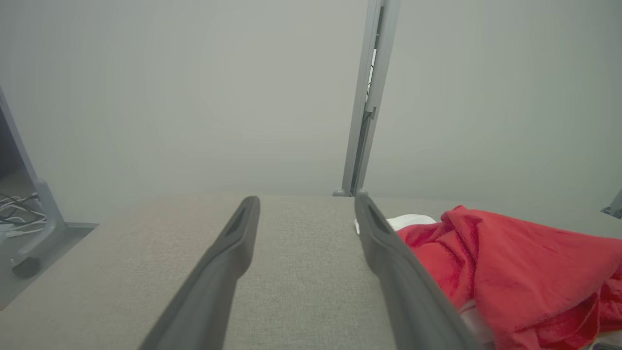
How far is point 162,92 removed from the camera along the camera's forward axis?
0.625 meters

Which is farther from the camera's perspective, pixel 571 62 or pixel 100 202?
pixel 100 202

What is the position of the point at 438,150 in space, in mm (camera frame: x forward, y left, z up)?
(737, -398, 112)

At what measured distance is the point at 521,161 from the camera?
752mm

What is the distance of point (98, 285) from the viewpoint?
0.845 ft

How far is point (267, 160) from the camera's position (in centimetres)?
72.8

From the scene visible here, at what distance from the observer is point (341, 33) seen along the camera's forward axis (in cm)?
58.0

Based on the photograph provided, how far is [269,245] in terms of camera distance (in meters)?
0.325

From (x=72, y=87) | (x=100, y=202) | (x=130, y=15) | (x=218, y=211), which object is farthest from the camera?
(x=100, y=202)

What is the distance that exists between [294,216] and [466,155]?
2.095ft

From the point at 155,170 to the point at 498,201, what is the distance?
115.5 cm

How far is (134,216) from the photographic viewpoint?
393 millimetres

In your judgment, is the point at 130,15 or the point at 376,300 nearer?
the point at 376,300

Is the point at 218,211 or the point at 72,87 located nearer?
the point at 218,211

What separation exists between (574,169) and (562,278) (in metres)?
0.900

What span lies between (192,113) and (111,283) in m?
0.515

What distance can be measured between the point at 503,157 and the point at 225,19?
0.901 m

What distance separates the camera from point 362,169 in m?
0.762

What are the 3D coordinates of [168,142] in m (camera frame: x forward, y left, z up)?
(0.689, 0.416, 0.130)

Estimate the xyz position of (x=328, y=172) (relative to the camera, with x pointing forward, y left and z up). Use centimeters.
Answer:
(75.4, -5.8, 4.6)

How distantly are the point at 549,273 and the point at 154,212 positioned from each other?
522 mm

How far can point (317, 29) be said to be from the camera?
57.4 centimetres

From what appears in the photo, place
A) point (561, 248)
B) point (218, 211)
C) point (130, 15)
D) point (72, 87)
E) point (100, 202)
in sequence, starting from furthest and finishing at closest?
point (100, 202) > point (72, 87) > point (130, 15) > point (218, 211) > point (561, 248)
